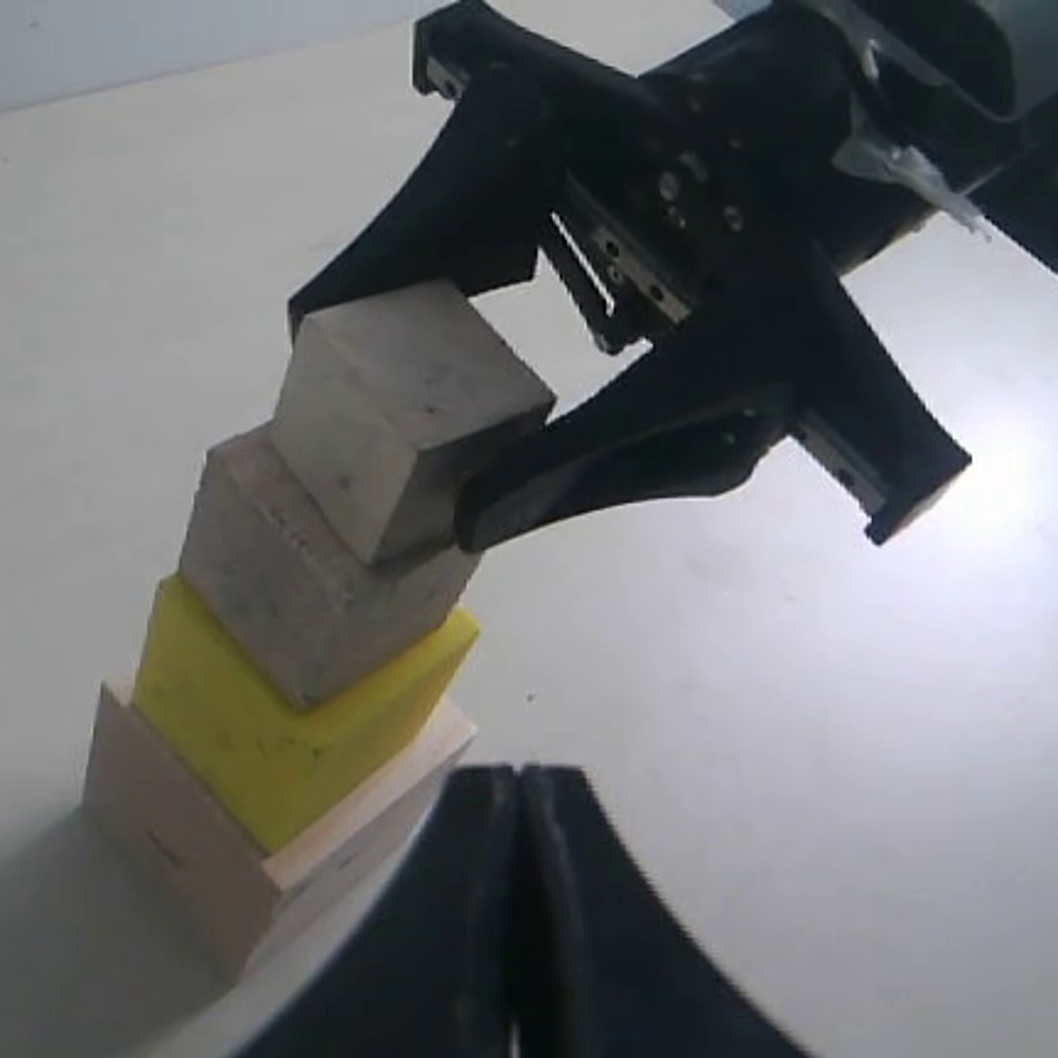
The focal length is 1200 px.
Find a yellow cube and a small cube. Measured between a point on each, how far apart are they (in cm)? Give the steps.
Yellow cube: pixel (271, 759), depth: about 30.0 cm
Small cube: pixel (403, 393), depth: about 23.7 cm
Difference in the image plane: about 9.2 cm
Depth difference = 30.0 - 23.7 = 6.3 cm
Straight-line distance = sqrt(difference in the image plane^2 + depth difference^2) = sqrt(9.2^2 + 6.3^2) = 11.2 cm
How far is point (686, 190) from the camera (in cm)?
24.9
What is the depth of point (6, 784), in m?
0.40
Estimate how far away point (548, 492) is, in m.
0.23
